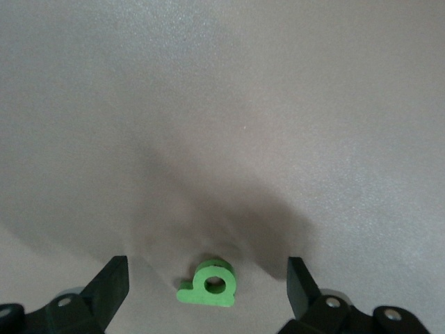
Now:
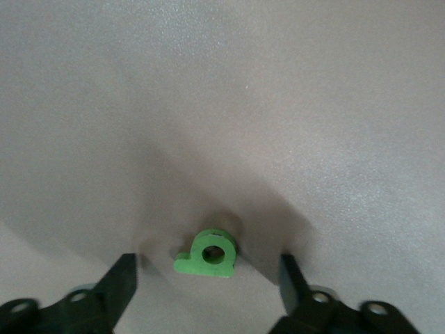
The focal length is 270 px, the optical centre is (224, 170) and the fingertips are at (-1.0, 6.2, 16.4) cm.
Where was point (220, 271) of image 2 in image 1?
[221, 300]
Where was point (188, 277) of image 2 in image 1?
[191, 305]
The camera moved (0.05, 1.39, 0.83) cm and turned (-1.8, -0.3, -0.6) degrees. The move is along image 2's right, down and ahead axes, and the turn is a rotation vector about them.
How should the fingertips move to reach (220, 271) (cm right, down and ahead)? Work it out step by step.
Same point in image 1: (221, 300)
Lens distortion: small
Corrected for the turn = (221, 300) rotated by (1.8, 0.3, 0.6) degrees = (221, 290)
Shift in y = 290 − 271 = 19 px
Pixels from centre = 290 − 170 = 120 px
Depth = (focal length × move down − pixels from centre × move ahead) ÷ shift = (270 × 1.39 − 120 × 0.83) ÷ 19 = (375.3 − 99.6) ÷ 19 = 275.7 ÷ 19 = 14.5 cm
Right of the camera = (x − centre x) × depth ÷ focal length = (220 − 224) × 14.5 ÷ 270 = -0.2 cm
Down from the camera = (y − centre y) × depth ÷ focal length = (271 − 170) × 14.5 ÷ 270 = 5.4 cm
Offset = (right, down, depth) − fingertips = (-0.2, 5.4, 14.5) − (-1.0, 6.2, 16.4) = (0.8, -0.8, -1.9) cm
Is that point where the fingertips would close? yes
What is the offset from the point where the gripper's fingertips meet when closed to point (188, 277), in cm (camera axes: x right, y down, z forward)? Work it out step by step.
Same point in image 1: (191, 305)
Lens distortion: small
Corrected for the turn = (191, 305) rotated by (1.8, 0.3, 0.6) degrees = (192, 294)
Shift in y = 294 − 277 = 17 px
Pixels from centre = 294 − 170 = 124 px
Depth = (focal length × move down − pixels from centre × move ahead) ÷ shift = (270 × 1.39 − 124 × 0.83) ÷ 17 = (375.3 − 102.92) ÷ 17 = 272.38 ÷ 17 = 16.0 cm
Right of the camera = (x − centre x) × depth ÷ focal length = (188 − 224) × 16.0 ÷ 270 = -2.1 cm
Down from the camera = (y − centre y) × depth ÷ focal length = (277 − 170) × 16.0 ÷ 270 = 6.3 cm
Offset = (right, down, depth) − fingertips = (-2.1, 6.3, 16.0) − (-1.0, 6.2, 16.4) = (-1.1, 0.1, -0.4) cm
Is that point where the fingertips would close? yes
